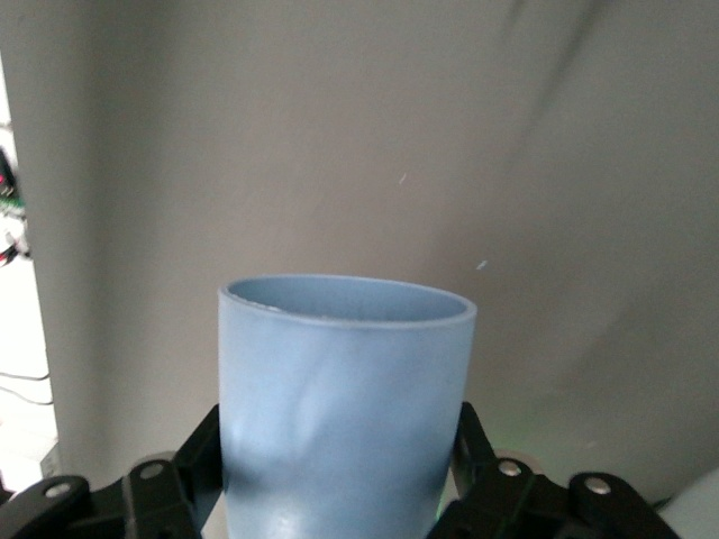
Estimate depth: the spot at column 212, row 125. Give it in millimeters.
about 521 millimetres
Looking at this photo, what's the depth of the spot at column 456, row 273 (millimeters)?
about 592 millimetres
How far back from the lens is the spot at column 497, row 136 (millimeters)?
about 484 millimetres
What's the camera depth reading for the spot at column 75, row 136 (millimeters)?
about 552 millimetres
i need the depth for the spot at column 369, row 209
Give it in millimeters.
about 556 millimetres
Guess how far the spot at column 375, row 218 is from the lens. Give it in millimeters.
about 562 millimetres
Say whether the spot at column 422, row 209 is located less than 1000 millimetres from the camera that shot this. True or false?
true
